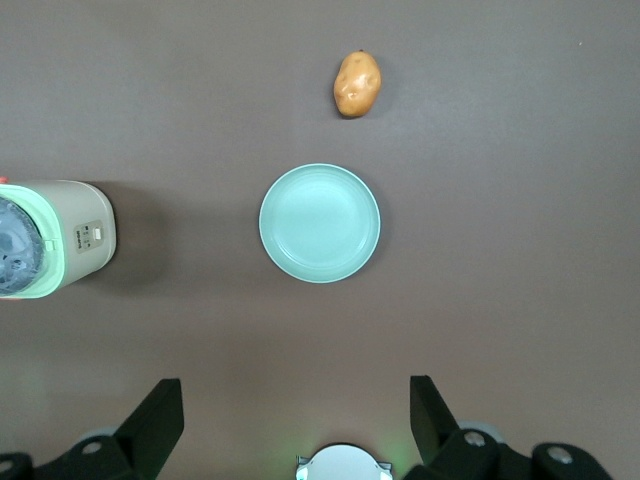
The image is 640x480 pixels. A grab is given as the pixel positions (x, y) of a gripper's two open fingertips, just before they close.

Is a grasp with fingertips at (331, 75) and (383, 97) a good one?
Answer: Yes

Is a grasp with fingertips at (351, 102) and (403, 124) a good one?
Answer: No

